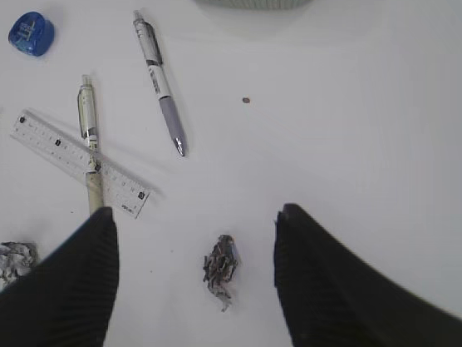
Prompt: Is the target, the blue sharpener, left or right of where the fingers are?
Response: left

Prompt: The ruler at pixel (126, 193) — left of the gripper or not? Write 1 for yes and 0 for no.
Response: 1

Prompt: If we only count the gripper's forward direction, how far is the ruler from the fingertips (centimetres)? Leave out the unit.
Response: 18.9

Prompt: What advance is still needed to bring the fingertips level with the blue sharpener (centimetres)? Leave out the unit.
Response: 30.3

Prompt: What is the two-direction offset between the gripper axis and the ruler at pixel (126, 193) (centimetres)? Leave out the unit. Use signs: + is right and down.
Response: [-5.3, 11.4]

